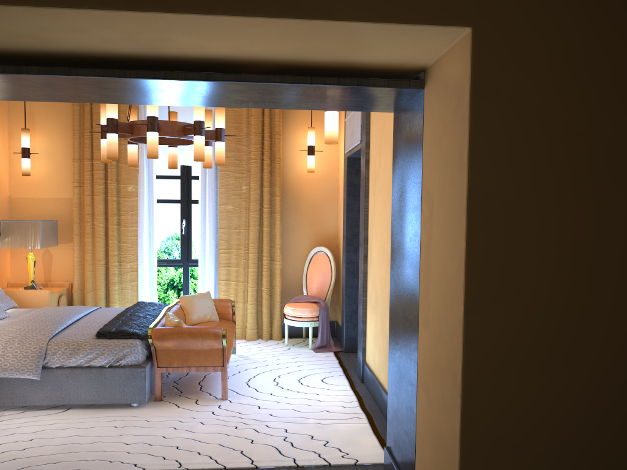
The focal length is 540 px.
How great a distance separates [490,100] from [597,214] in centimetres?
59

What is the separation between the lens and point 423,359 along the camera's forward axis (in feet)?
8.07

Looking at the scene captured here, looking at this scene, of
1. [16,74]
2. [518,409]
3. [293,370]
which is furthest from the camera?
[293,370]

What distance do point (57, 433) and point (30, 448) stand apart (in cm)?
24

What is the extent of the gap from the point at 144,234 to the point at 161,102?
3.79m

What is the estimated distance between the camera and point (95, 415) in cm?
406

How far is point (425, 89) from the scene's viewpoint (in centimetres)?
246

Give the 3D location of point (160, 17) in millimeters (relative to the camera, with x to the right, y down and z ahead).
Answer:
(-525, -784, 1858)

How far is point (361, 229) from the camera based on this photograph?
197 inches

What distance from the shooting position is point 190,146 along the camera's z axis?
6745mm

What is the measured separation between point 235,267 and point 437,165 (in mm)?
4527

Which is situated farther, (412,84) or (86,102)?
(86,102)

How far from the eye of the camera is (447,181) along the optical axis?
216 centimetres

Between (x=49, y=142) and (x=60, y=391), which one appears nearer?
(x=60, y=391)

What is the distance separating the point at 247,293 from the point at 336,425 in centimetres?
290

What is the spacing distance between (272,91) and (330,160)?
13.7ft

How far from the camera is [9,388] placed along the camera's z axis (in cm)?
410

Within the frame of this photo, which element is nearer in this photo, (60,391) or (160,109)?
(60,391)

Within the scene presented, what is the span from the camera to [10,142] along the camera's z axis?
6.34 metres

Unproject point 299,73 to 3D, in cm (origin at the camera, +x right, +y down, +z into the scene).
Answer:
(-7, -82, 257)

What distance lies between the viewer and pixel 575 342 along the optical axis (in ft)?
6.65

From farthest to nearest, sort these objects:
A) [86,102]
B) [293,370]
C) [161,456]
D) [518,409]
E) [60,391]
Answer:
[293,370], [60,391], [161,456], [86,102], [518,409]

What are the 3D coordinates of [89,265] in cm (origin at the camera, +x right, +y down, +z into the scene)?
(-260, 22, 629)
